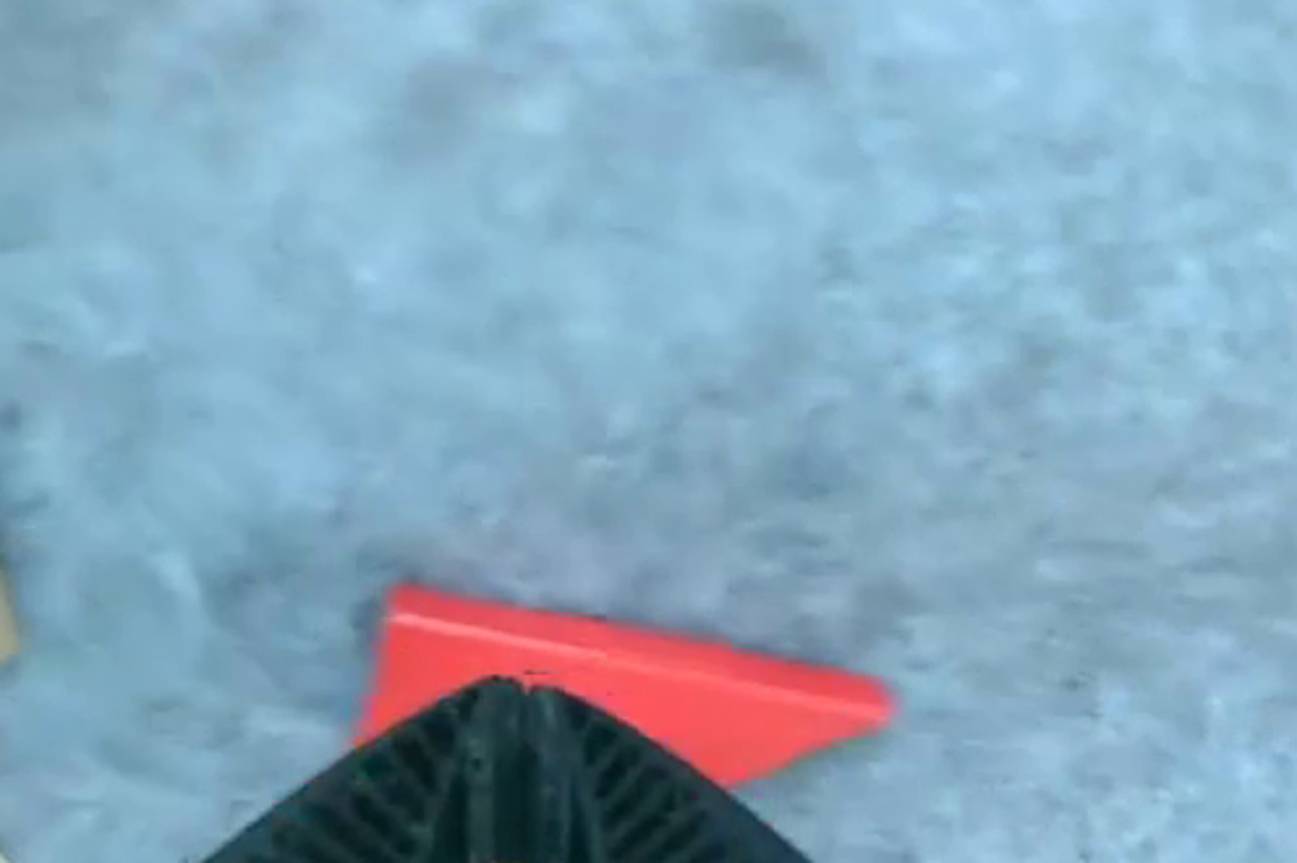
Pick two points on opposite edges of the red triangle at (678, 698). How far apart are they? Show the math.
Real span ≈ 6.8 cm
Endpoints: (378, 662), (885, 723)
Apparent span = √((885 - 378)² + (723 - 662)²) = 511 px
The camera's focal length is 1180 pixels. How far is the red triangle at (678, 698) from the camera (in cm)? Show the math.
Depth = focal length × real span / apparent span = 1180 × 6.8 / 511 = 15.7 cm
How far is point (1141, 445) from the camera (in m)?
0.149
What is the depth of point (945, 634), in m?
0.159
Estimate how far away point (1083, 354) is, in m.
0.147
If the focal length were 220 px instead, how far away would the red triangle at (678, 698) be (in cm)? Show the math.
Depth = focal length × real span / apparent span = 220 × 6.8 / 511 = 2.9 cm
